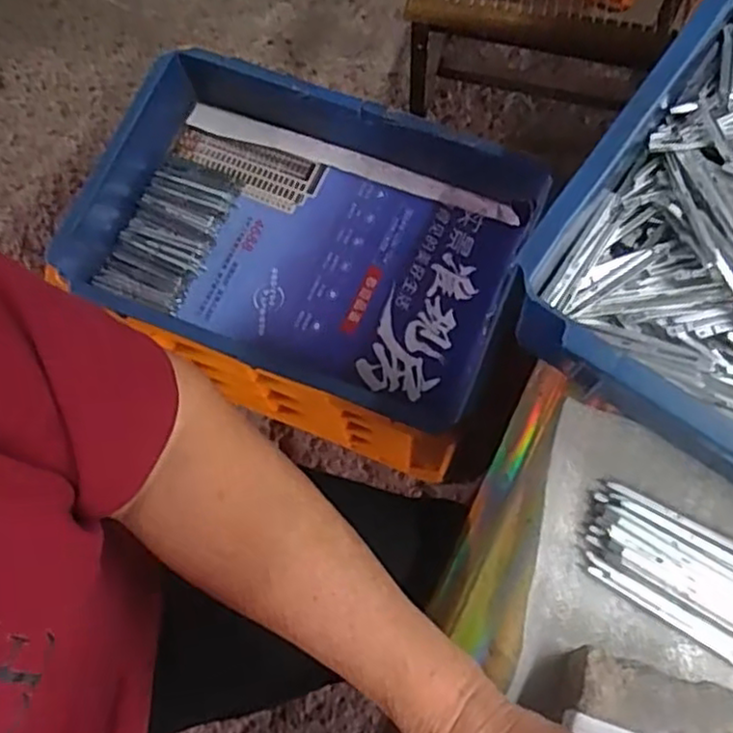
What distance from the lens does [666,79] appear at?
0.378m

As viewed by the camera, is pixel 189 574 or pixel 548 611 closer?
pixel 189 574

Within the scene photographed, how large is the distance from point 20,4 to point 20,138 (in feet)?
0.735

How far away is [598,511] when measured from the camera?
1.237 feet

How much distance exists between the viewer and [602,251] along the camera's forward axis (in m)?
0.402

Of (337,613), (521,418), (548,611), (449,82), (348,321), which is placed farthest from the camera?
(449,82)

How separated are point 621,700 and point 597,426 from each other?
0.464ft

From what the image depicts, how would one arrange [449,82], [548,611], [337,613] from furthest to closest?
[449,82] → [548,611] → [337,613]

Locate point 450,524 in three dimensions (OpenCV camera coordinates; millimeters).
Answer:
(59, 110, 490)

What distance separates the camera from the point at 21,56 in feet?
3.608

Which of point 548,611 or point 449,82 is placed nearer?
point 548,611

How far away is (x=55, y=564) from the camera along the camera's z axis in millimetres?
263

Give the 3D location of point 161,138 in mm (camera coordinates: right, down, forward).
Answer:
(-214, -238, 734)

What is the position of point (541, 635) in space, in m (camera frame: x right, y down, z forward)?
(0.090, 0.138, 0.360)

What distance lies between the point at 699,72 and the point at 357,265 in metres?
0.373

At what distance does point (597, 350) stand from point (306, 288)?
16.48 inches

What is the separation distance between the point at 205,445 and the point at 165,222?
46.9 cm

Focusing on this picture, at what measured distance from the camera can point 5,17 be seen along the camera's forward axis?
108.3cm

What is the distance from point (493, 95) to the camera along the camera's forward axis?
3.366 feet

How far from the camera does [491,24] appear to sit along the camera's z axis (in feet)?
2.493

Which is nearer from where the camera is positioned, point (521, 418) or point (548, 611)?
point (548, 611)

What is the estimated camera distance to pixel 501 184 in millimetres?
701

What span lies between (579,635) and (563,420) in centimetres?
11.3
